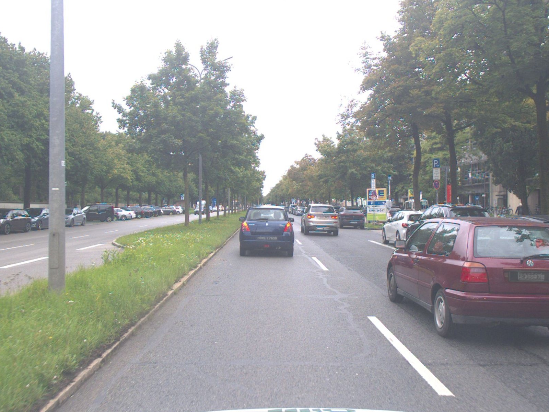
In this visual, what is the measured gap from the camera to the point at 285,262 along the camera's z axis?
1527 centimetres

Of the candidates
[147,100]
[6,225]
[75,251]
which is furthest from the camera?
[6,225]

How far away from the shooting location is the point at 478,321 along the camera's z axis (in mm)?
5708

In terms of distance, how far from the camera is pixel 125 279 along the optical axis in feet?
25.2

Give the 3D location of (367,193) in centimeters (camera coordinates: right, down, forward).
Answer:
(742, -93, 4421)

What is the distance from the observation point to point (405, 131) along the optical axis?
3051 centimetres

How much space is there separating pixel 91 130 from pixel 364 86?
110ft

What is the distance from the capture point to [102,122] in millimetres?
57251

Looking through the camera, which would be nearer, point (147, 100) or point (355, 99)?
point (147, 100)

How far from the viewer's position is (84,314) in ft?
19.3

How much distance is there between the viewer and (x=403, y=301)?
8.53m

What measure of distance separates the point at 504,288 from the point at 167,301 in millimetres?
5023

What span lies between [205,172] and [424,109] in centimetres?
2049

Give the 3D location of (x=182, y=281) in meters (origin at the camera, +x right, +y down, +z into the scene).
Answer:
(-1.74, 1.36, 10.54)

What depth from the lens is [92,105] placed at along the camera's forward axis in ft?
184

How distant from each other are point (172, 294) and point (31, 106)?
32.6m

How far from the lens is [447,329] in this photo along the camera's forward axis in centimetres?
682

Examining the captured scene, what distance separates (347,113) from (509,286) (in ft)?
91.2

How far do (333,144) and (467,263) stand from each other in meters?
45.4

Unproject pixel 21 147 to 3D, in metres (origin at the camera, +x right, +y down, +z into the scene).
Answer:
(-15.48, -3.39, 34.10)

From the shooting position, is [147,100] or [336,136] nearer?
[147,100]

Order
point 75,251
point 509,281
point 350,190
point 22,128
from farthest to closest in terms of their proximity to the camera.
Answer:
point 350,190
point 22,128
point 75,251
point 509,281

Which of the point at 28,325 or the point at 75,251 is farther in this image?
the point at 75,251
